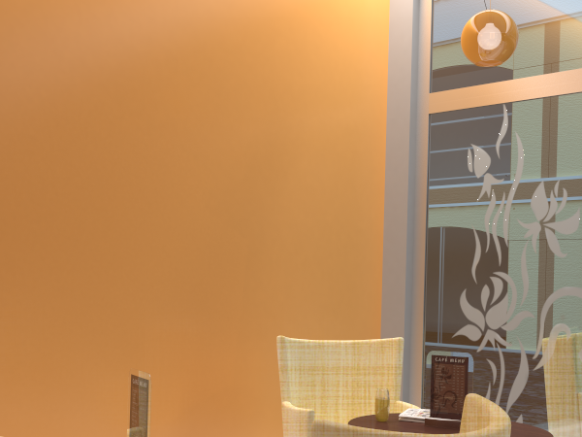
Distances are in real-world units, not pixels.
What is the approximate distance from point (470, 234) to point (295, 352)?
1.76m

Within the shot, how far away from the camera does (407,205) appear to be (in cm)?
607

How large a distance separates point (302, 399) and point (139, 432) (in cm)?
218

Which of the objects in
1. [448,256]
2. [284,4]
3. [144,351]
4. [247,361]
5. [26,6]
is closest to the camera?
[26,6]

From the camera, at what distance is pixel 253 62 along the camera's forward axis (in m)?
5.29

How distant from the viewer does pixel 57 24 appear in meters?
4.28

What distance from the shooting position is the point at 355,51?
602 centimetres

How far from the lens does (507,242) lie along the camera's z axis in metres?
5.63

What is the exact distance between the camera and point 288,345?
4.58 meters

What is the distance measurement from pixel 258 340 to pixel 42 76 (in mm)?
2047

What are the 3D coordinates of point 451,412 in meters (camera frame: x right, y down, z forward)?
(0.70, 0.85, 3.78)

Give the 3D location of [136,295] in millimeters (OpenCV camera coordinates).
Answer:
(-832, 414, 4567)

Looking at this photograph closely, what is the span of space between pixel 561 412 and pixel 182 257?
8.17ft

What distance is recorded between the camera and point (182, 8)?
4886 millimetres

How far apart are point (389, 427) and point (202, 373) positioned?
150cm

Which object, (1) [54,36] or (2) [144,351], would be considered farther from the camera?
(2) [144,351]

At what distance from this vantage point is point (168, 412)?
185 inches

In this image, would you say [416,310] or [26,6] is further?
[416,310]

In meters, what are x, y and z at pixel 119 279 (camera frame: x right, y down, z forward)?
(-0.91, 0.32, 4.49)

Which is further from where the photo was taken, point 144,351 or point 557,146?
point 557,146

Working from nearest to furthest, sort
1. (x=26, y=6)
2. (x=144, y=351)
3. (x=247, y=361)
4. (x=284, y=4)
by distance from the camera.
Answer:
(x=26, y=6)
(x=144, y=351)
(x=247, y=361)
(x=284, y=4)

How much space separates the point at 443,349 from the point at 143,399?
12.1 ft

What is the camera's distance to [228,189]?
16.7ft
